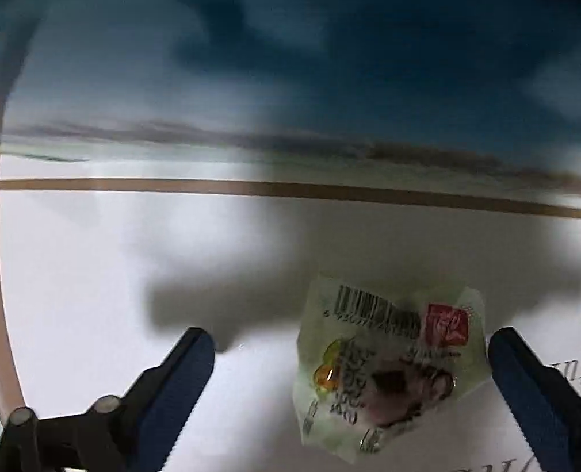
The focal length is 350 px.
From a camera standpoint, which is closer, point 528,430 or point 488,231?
point 528,430

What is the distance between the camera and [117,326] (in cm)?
12.0

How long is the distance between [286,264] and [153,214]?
4.9 cm

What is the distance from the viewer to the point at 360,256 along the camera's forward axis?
11.1cm

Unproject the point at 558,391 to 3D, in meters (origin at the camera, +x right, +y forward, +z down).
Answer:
(0.061, 0.059, 0.038)

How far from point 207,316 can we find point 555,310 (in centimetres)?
13.2

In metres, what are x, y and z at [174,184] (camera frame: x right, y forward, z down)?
(-0.039, 0.113, -0.017)

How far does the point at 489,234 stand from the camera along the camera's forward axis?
0.108 metres

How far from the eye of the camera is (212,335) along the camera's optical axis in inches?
4.66

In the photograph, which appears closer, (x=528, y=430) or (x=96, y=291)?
(x=528, y=430)

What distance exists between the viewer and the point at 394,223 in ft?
0.360

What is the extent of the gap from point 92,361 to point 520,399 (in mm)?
150

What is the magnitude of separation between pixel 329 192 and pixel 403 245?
30mm

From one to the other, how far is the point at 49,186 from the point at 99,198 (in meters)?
0.028

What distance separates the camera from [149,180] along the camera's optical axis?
0.372 feet

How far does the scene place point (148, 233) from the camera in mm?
116

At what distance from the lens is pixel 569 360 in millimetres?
110

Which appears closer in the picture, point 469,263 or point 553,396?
point 553,396

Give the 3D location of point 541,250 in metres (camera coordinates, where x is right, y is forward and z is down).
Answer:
(0.092, 0.107, 0.006)

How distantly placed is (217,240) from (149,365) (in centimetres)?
5.6

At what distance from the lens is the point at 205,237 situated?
11.4 cm
